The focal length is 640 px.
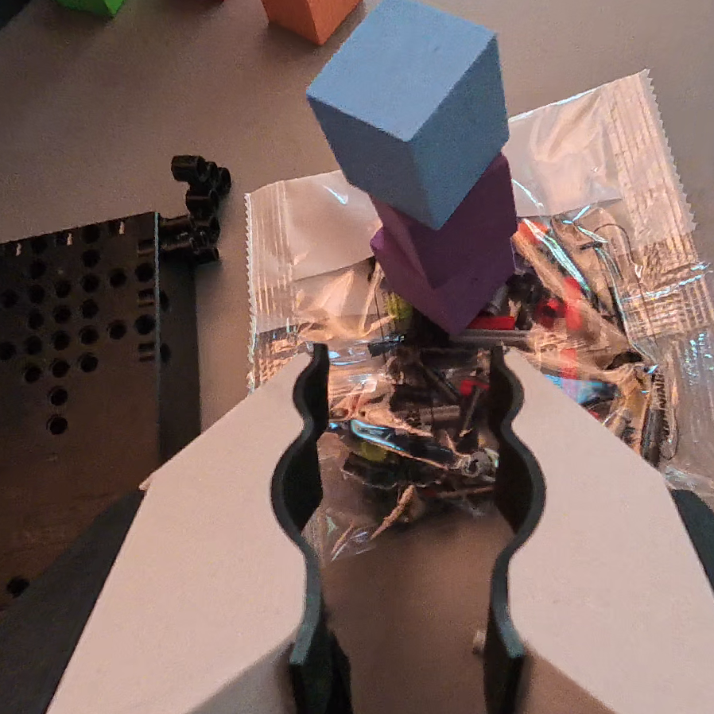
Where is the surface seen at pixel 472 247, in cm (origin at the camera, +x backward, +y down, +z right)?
(-15.0, -2.5, 2.7)

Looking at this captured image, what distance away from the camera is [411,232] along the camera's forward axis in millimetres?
135

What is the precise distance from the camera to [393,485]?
0.163 m

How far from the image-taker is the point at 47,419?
0.569ft

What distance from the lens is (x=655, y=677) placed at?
2.42 inches

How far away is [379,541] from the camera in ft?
0.543

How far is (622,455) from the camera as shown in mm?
95

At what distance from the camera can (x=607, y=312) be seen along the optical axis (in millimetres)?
171

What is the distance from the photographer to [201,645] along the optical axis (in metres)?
0.069

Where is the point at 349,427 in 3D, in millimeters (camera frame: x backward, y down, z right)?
(-169, 19, -1)

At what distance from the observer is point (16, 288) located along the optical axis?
192 millimetres
